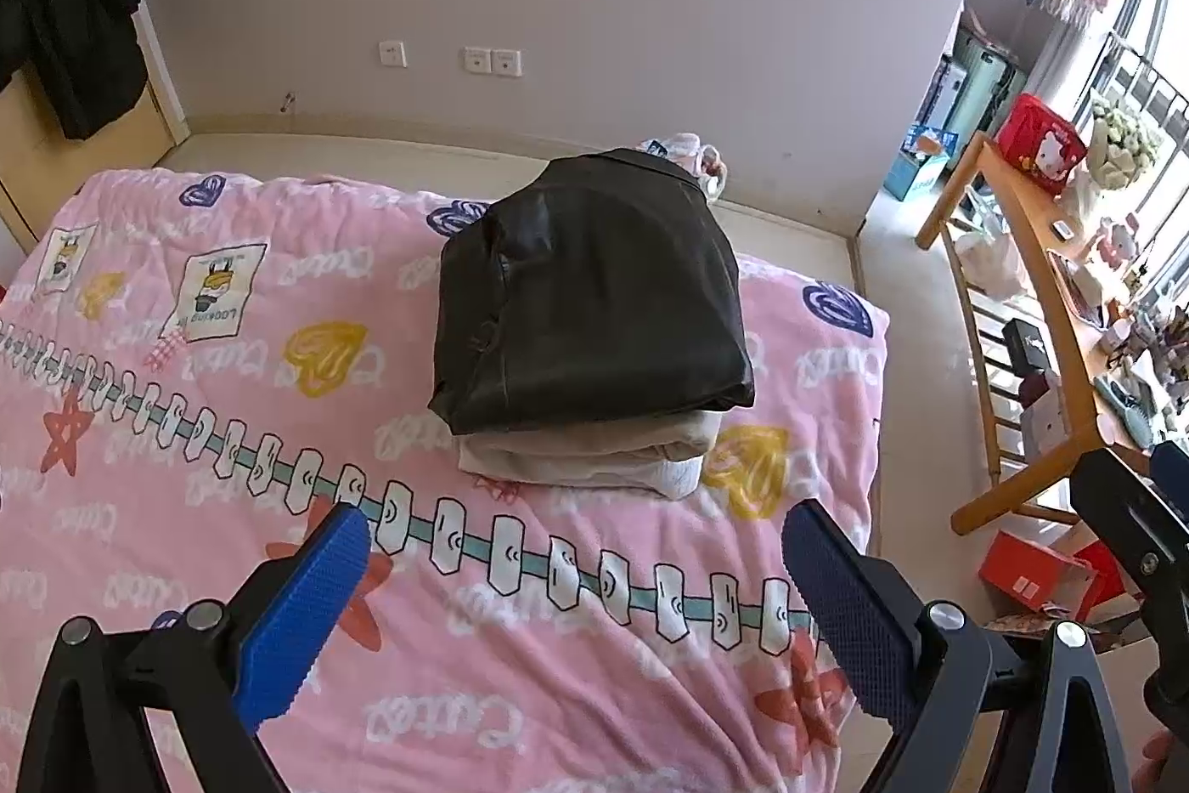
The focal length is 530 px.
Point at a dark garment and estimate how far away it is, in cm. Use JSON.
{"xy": [591, 297], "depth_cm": 47.0}
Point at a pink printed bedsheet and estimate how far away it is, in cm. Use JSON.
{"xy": [549, 676], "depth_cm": 45.1}
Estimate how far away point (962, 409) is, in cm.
116.8
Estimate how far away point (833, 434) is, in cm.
59.3
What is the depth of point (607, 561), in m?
0.514
